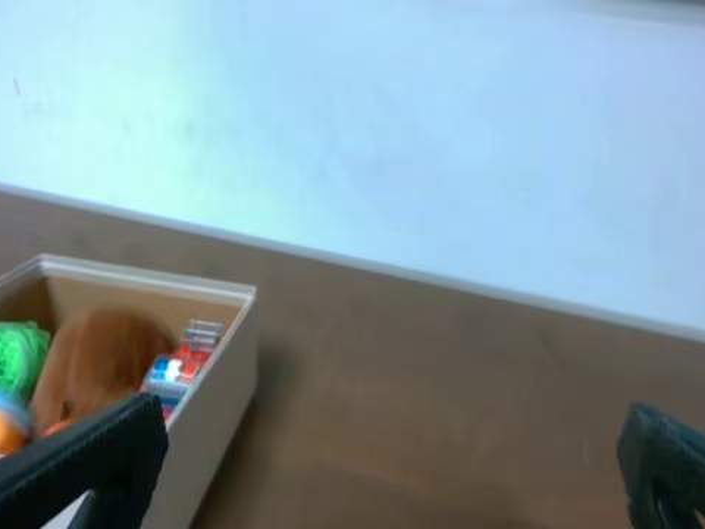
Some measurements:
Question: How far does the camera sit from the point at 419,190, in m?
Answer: 0.60 meters

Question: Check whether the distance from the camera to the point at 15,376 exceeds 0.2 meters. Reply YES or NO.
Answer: YES

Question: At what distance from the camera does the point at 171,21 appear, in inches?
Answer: 24 inches

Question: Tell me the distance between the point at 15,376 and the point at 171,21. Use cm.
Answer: 46 centimeters

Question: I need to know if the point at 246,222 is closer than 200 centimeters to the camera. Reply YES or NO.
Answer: YES

